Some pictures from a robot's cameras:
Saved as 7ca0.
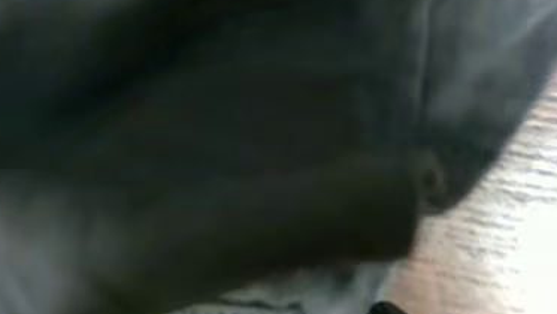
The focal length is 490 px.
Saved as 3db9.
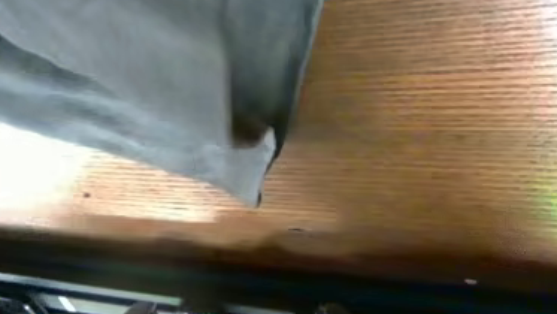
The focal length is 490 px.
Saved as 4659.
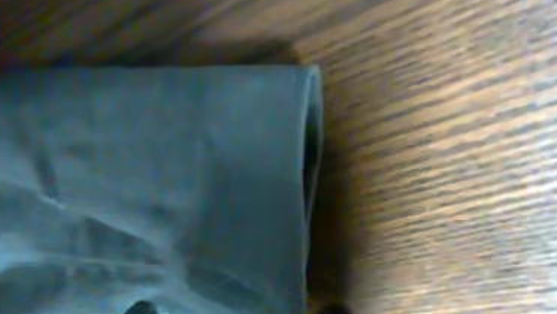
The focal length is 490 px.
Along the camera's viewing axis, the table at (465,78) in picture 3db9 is 125 millimetres out.
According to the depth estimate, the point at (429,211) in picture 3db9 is 160 millimetres from the camera.
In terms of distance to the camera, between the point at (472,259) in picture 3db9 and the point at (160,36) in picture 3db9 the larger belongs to the point at (472,259) in picture 3db9.
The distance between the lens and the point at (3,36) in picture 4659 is 121 millimetres.
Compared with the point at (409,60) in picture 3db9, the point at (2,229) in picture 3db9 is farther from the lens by 102 millimetres.
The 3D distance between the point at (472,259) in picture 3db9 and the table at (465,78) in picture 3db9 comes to 74 millimetres.
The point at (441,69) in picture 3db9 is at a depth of 124 millimetres.
